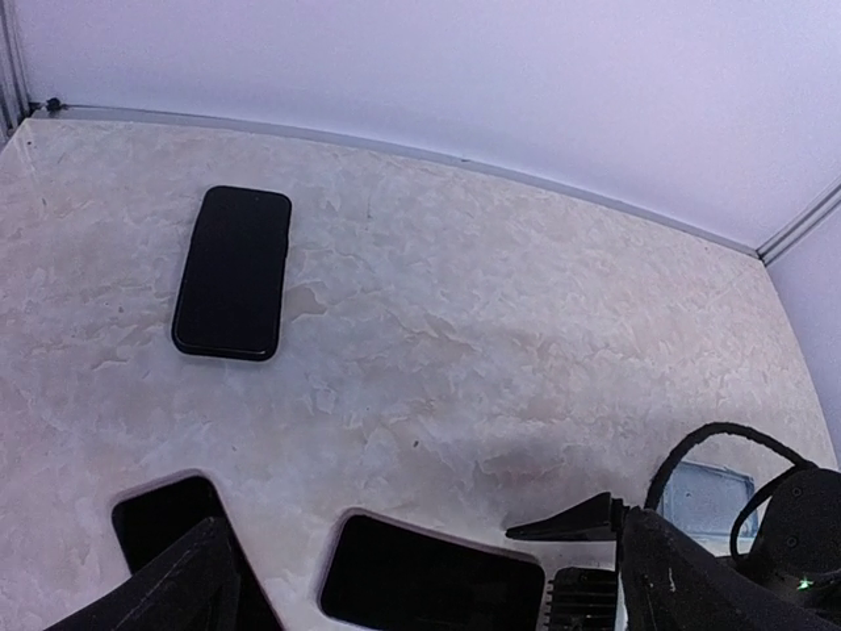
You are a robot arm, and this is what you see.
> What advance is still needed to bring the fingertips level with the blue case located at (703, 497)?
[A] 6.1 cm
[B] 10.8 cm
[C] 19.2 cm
[C] 19.2 cm
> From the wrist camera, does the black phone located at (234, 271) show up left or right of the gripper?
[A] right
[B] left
[B] left
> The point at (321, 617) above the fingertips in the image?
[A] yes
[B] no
[B] no
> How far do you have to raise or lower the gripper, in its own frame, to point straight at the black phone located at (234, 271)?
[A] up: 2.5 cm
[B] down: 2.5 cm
[B] down: 2.5 cm
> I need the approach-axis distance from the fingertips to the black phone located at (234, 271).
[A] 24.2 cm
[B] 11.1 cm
[A] 24.2 cm
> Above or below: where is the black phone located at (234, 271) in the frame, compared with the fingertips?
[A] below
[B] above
[B] above
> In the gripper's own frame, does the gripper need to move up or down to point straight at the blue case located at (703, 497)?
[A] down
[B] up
[A] down
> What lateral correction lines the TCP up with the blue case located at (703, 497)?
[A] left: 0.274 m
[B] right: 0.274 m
[B] right: 0.274 m
